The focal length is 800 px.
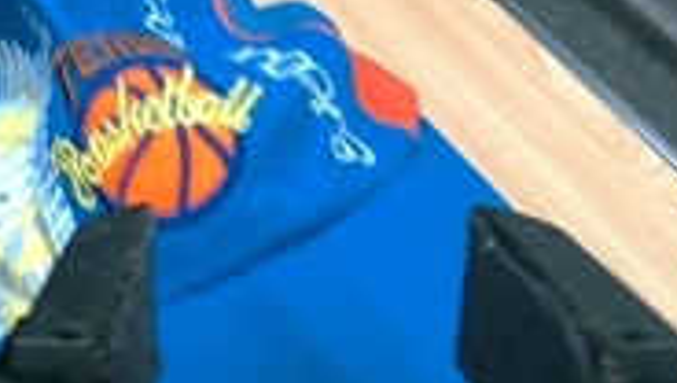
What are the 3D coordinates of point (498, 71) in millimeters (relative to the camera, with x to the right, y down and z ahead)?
(107, -82, 568)

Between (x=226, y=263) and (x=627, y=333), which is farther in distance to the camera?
(x=226, y=263)

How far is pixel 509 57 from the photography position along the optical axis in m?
0.577

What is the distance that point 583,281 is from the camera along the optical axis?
0.083 m

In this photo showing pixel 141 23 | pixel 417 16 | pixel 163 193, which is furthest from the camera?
pixel 417 16

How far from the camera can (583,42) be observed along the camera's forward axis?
150.8cm

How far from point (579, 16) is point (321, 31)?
144.3 cm

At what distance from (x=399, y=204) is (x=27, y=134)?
0.086m

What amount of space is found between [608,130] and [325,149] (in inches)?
16.27

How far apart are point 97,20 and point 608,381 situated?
5.85 inches

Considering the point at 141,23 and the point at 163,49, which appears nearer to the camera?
the point at 163,49

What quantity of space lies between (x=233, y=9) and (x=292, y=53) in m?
0.064

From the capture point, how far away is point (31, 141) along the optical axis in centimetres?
17.1

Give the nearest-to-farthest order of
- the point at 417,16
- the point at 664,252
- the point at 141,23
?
the point at 141,23 < the point at 664,252 < the point at 417,16

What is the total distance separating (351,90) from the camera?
0.197 metres

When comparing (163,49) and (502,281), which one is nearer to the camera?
(502,281)

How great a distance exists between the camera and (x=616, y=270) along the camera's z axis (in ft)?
1.585

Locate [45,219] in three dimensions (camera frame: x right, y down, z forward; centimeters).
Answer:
(-6.2, 0.6, 16.4)

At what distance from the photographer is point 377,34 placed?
0.573 metres

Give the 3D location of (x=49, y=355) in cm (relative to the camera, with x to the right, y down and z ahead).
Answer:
(-2.6, 1.5, 6.8)

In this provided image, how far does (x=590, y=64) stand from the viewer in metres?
1.476

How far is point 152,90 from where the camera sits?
158mm

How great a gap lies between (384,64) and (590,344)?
0.495 metres
